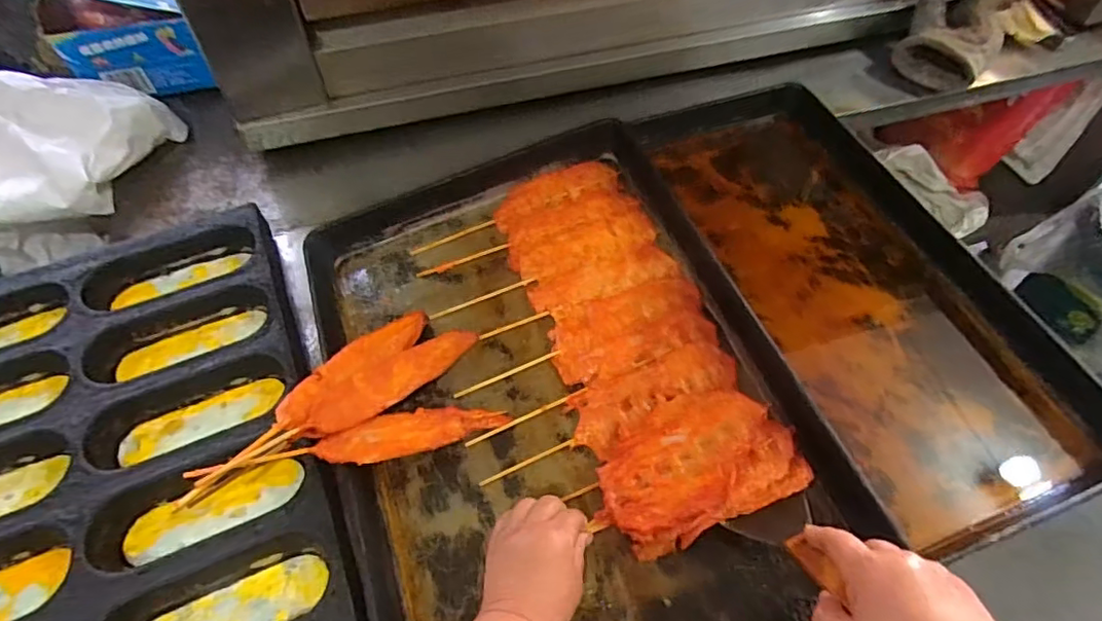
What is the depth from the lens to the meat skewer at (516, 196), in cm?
71.9
